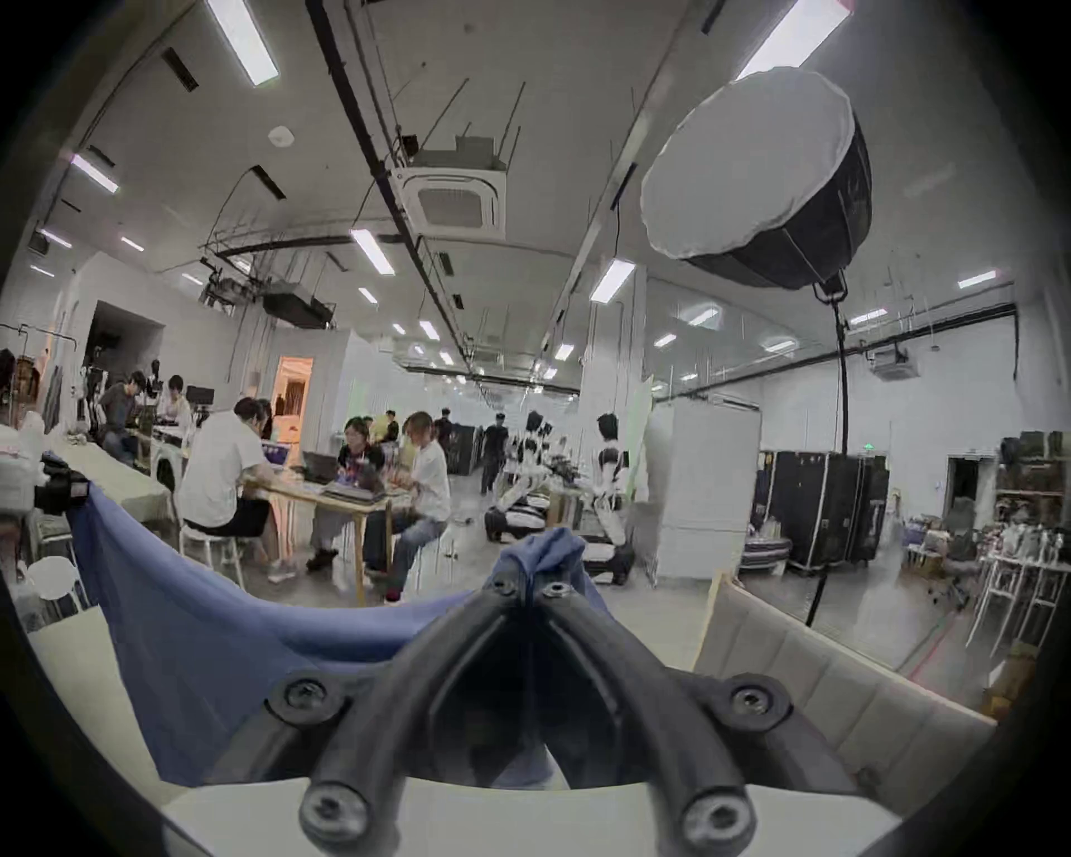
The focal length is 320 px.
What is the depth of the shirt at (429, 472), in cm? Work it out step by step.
Actual size ≈ 53.2 cm
Edge pixels: (428, 443), (432, 519)
Size in pixels = √((432 − 428)² + (519 − 443)²) = 76 px
Distance = focal length × actual size ÷ size in pixels = 320 × 53.2 ÷ 76 = 224.0 cm
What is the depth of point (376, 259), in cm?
362.4
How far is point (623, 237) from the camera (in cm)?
474.0
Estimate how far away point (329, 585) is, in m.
1.735
